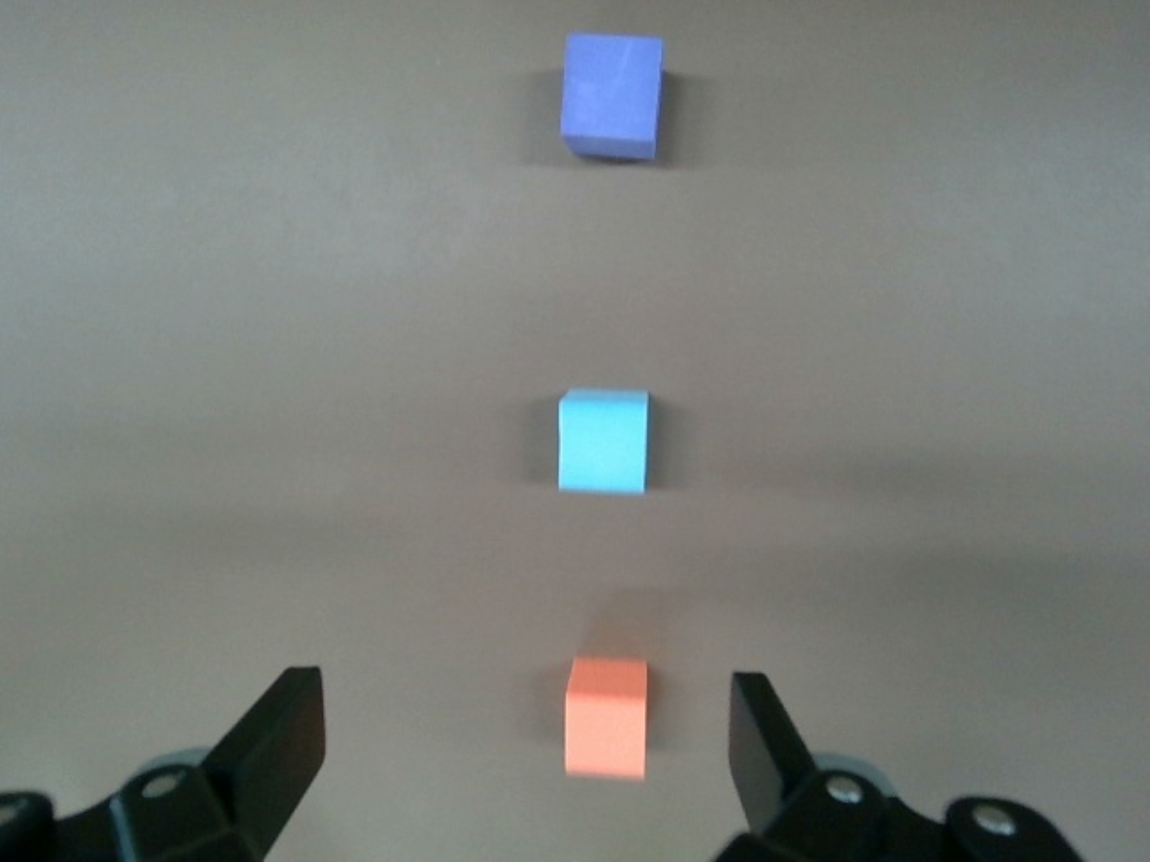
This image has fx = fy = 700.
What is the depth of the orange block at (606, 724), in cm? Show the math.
Physical span ≈ 8.7 cm
Opposite edges: (606, 658), (606, 776)
Apparent span = 776 - 658 = 118 px
Distance = focal length · physical span / apparent span = 700 · 8.7 / 118 = 51.6 cm
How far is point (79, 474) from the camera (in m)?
0.586
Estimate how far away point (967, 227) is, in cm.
47.8
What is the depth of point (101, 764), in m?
0.644
